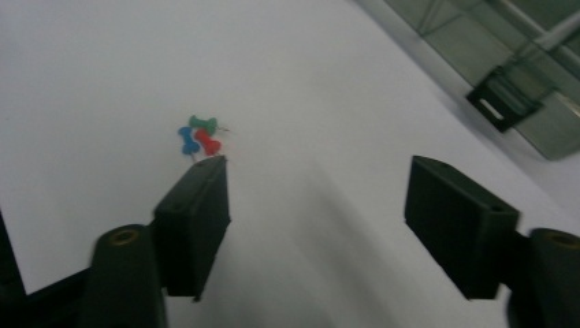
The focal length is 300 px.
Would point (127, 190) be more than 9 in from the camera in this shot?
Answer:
No.
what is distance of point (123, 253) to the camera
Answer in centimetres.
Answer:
6.1 cm.
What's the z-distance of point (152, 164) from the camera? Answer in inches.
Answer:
6.0 in.
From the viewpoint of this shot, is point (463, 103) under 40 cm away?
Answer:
Yes.
